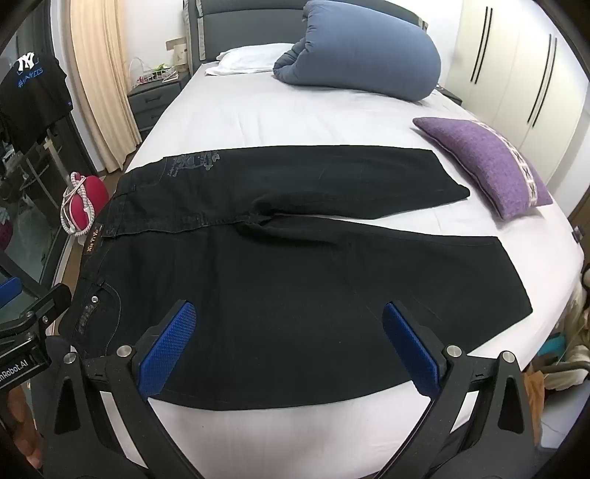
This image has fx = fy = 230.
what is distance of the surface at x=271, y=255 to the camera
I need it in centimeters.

32

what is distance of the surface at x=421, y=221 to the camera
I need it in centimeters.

40

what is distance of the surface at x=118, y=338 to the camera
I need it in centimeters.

23

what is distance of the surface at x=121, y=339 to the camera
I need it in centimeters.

23

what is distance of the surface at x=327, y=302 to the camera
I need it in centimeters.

29

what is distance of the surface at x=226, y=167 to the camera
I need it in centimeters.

43

